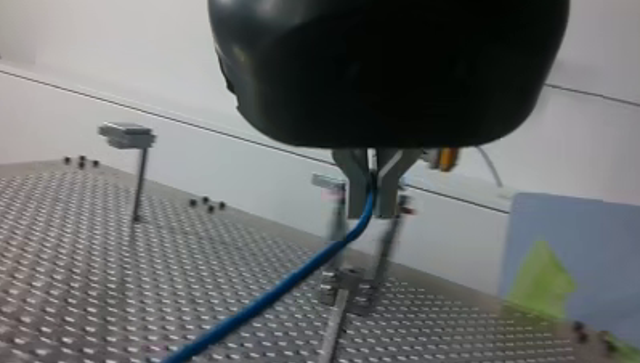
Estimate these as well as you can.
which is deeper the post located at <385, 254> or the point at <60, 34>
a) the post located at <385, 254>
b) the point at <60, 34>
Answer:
b)
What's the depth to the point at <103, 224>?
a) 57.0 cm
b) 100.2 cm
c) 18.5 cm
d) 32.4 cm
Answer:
a)
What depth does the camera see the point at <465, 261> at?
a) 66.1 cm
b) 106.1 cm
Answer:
b)
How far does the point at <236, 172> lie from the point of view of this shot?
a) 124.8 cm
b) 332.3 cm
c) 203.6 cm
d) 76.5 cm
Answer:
a)
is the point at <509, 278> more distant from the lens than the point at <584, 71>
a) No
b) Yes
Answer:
a)
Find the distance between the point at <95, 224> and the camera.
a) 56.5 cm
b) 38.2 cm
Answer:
a)
